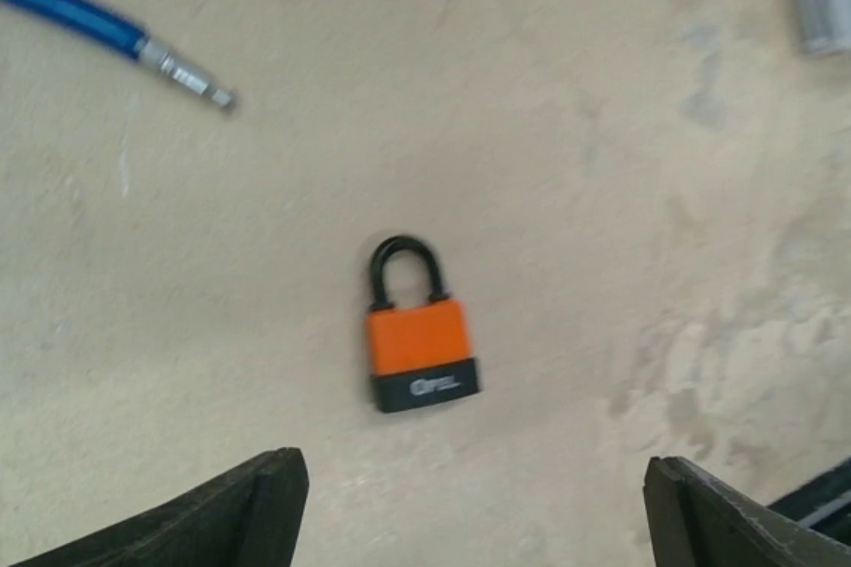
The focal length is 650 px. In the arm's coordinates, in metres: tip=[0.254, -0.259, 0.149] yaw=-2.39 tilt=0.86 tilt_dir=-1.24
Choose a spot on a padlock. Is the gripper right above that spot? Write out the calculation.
Padlock: at (425, 374)
Where the gripper would land: (340, 393)
Error right in the image ~ 0.030 m
Error up in the image ~ 0.009 m
Image right, in the arm's axes = (cos(yaw), sin(yaw)) = (cos(-2.39), sin(-2.39)) = (-0.731, -0.683)
Image up, in the arm's axes = (-sin(yaw), cos(yaw)) = (0.683, -0.731)
Move = error right * image right + error up * image up = 0.030 * (-0.731, -0.683) + 0.009 * (0.683, -0.731) = (-0.016, -0.027) m
Goal = tip + move = (0.254, -0.259) + (-0.016, -0.027) = (0.238, -0.286) m
Length of the move = sqrt((-0.016)**2 + (-0.027)**2) = 0.031 m
Lined up (within 0.02 m)? 0.031 >= 0.02, so no
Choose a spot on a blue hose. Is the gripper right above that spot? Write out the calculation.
Blue hose: at (102, 33)
Where the gripper would land: (340, 393)
Error right in the image ~ -0.083 m
Error up in the image ~ 0.130 m
Image right, in the arm's axes = (cos(yaw), sin(yaw)) = (cos(-2.39), sin(-2.39)) = (-0.731, -0.683)
Image up, in the arm's axes = (-sin(yaw), cos(yaw)) = (0.683, -0.731)
Move = error right * image right + error up * image up = -0.083 * (-0.731, -0.683) + 0.130 * (0.683, -0.731) = (0.149, -0.038) m
Goal = tip + move = (0.254, -0.259) + (0.149, -0.038) = (0.403, -0.297) m
Length of the move = sqrt(0.149**2 + (-0.038)**2) = 0.154 m
Lined up (within 0.02 m)? 0.154 >= 0.02, so no
